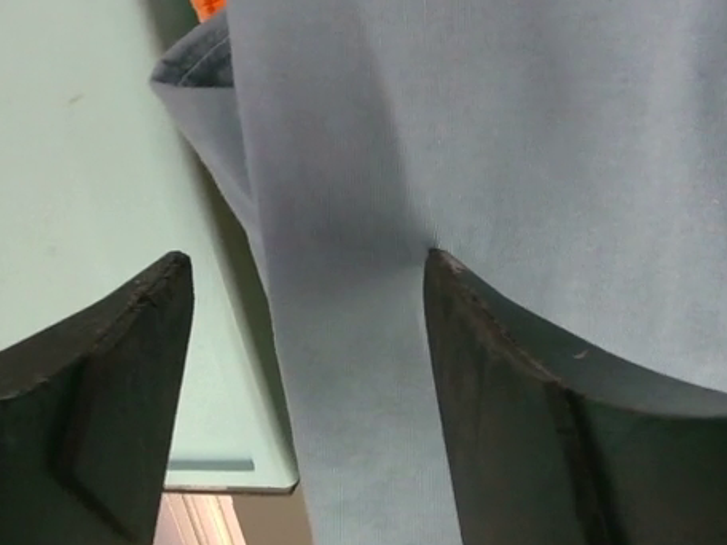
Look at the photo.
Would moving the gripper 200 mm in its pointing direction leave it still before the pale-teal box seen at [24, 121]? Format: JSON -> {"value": false}
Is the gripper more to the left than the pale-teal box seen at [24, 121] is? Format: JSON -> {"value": false}
